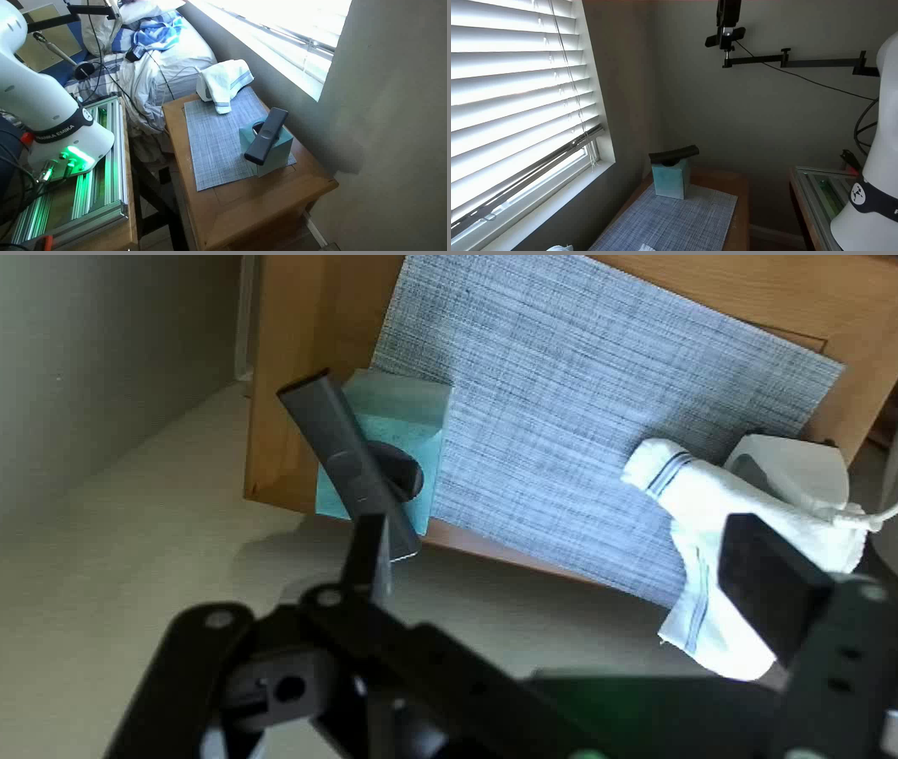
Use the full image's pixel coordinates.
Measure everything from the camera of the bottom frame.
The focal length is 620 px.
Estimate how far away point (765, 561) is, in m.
0.137
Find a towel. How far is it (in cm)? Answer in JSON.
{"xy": [710, 514], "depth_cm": 62.9}
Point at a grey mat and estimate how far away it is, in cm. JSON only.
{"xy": [571, 361], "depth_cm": 64.8}
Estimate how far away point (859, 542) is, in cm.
56.8
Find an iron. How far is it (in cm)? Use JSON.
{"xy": [795, 468], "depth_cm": 57.6}
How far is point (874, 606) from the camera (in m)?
0.112
